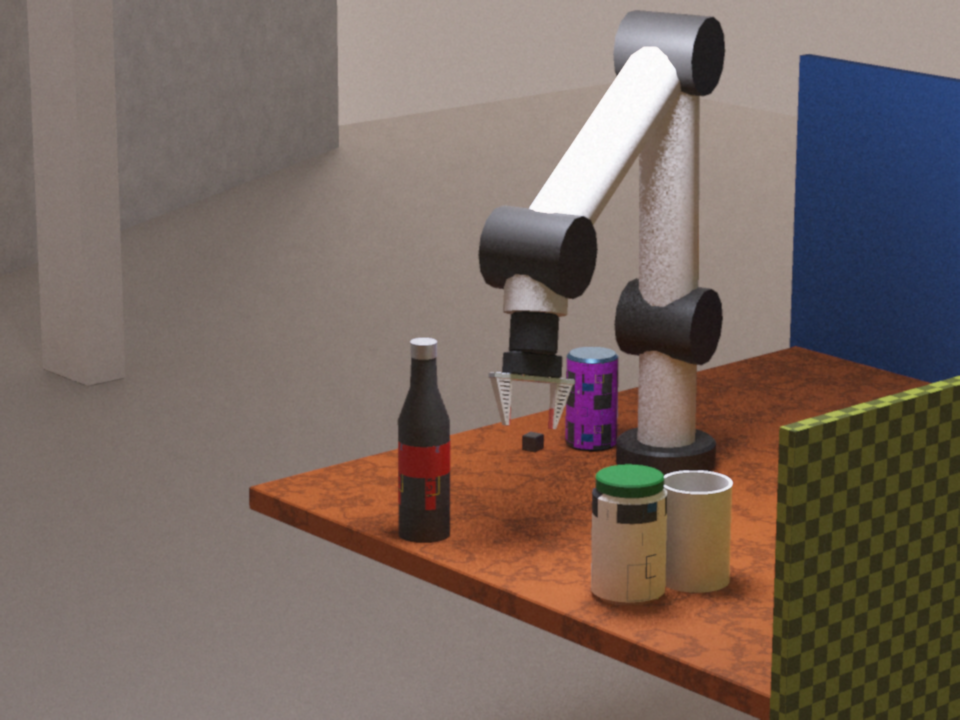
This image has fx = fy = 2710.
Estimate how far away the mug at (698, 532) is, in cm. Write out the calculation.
Physical span ≈ 13.7 cm
Edge pixels: (698, 471), (698, 592)
Span in pixels = 592 − 471 = 121 px
Distance from the camera = focal length × physical span / span in pixels = 2710 × 13.7 / 121 = 306.8 cm
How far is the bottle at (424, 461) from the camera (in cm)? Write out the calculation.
Physical span ≈ 23.7 cm
Edge pixels: (424, 338), (424, 542)
Span in pixels = 542 − 338 = 204 px
Distance from the camera = focal length × physical span / span in pixels = 2710 × 23.7 / 204 = 314.8 cm
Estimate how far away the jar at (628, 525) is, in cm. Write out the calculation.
Physical span ≈ 15.0 cm
Edge pixels: (627, 605), (630, 465)
Span in pixels = √((630 − 627)² + (605 − 465)²) = 140 px
Distance from the camera = focal length × physical span / span in pixels = 2710 × 15.0 / 140 = 290.4 cm
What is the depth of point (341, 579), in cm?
470.6
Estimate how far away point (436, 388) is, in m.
3.07
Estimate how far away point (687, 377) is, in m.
3.31
